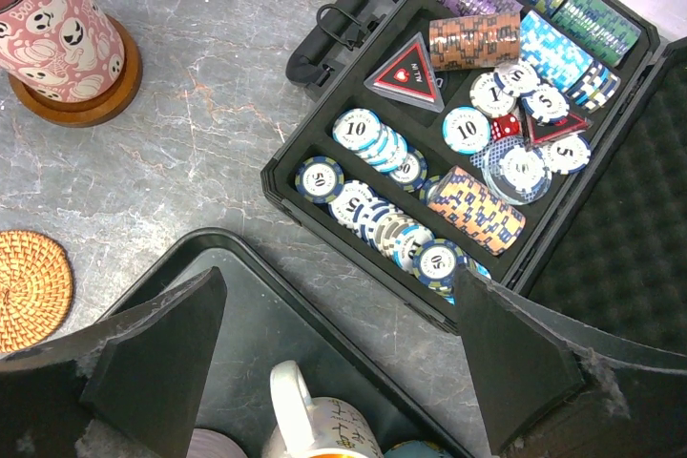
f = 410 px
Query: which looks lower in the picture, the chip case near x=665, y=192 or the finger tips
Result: In the picture, the finger tips appear lower than the chip case near x=665, y=192.
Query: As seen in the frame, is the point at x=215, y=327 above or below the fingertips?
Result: The point at x=215, y=327 appears below the fingertips in the frame.
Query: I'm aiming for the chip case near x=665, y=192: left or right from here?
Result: Right, no doubt.
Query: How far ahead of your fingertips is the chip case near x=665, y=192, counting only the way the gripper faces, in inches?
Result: The chip case near x=665, y=192: 5.8 inches.
